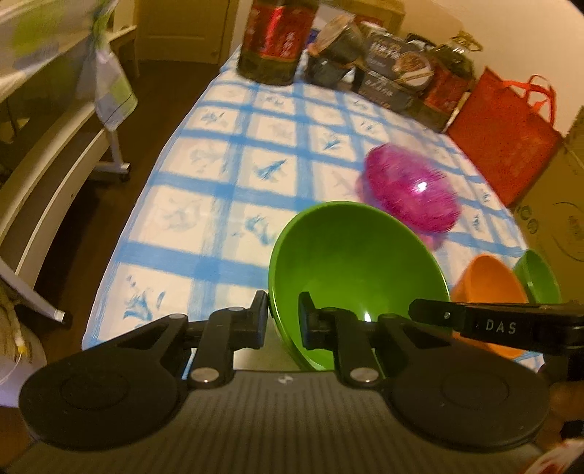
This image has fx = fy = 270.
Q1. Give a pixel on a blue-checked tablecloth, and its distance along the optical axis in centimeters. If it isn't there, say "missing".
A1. x=219, y=164, 38.5 cm

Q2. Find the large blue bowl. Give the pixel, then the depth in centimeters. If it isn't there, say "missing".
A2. missing

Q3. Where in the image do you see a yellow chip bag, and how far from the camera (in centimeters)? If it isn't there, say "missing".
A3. missing

